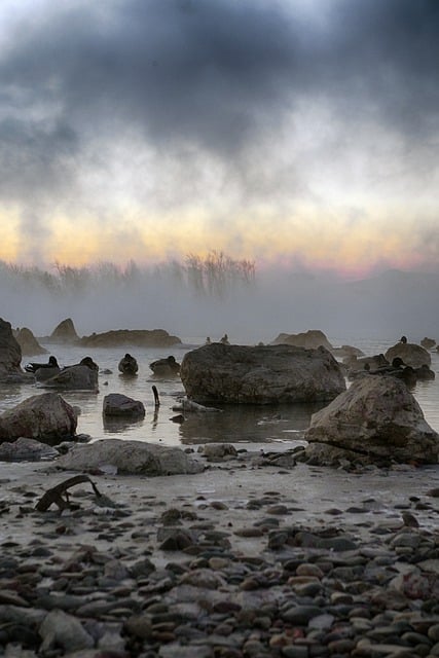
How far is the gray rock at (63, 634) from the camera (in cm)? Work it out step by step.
Endpoints: (39, 636), (92, 636)
Real size ≈ 28.1 cm
Size in pixels = 92 - 39 = 53 px
Focal length ≈ 680 px
Distance = focal length · real size / size in pixels = 680 · 28.1 / 53 = 360.5 cm
